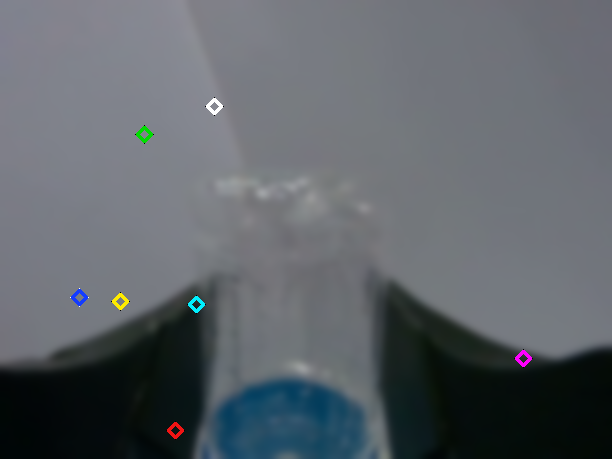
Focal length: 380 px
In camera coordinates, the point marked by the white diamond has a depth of 531 mm.
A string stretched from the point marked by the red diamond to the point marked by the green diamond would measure 462 mm.
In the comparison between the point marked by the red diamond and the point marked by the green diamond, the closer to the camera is the point marked by the red diamond.
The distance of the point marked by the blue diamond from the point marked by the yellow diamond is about 44 mm.
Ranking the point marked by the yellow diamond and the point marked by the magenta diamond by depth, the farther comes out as the point marked by the yellow diamond.
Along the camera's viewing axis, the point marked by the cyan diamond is 112 mm out.
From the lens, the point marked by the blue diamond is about 423 mm away.
